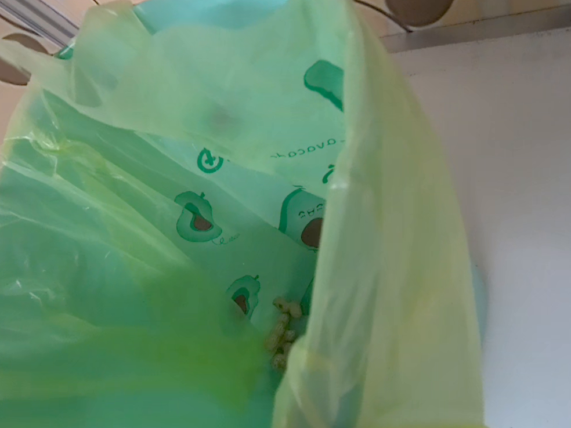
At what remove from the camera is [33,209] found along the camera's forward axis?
0.21m

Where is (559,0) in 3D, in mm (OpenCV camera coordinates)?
(216, -157, 333)

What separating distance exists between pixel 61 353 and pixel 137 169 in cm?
11.2

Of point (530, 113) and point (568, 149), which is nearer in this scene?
point (568, 149)

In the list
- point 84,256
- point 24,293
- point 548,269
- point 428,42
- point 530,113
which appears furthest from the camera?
point 428,42

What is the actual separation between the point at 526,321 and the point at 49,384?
31.2cm

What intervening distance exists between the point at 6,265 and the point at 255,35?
0.17m

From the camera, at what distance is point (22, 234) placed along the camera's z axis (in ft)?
0.67

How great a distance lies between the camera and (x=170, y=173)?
0.829 feet

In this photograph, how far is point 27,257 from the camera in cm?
20.7

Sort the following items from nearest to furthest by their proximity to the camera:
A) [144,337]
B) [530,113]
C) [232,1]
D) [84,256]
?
[232,1] → [84,256] → [144,337] → [530,113]

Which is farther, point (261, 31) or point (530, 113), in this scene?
point (530, 113)

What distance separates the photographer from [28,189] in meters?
0.20

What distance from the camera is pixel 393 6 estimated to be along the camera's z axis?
384 mm

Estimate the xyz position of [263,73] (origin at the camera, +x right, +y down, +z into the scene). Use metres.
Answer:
(-0.009, -0.052, 0.158)

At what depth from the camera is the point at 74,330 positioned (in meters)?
0.23

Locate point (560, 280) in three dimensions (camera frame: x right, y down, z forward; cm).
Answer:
(18.7, 4.3, 27.6)

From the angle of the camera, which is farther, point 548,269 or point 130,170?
point 548,269

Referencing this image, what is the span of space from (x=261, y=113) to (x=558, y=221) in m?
0.23

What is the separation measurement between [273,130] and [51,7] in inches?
22.12

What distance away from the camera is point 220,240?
11.78 inches

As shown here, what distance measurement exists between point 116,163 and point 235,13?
0.13 m

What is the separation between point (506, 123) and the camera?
329 millimetres
